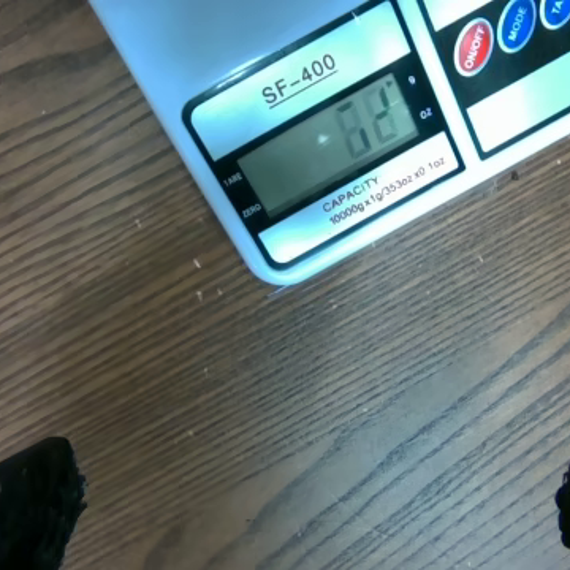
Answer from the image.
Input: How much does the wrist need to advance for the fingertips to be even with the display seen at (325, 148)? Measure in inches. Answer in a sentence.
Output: Moving straight along its axis, the tool tip reaches the level of the display seen at (325, 148) after 3.2 in.
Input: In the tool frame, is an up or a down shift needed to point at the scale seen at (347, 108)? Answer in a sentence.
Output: For pointing at the scale seen at (347, 108), the required vertical shift in the gripper frame is up.
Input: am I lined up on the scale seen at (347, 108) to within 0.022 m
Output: no
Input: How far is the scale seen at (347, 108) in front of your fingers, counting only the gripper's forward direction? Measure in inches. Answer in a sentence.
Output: Depth-wise, along the approach, the scale seen at (347, 108) lies in front of the fingers by 3.3 in.
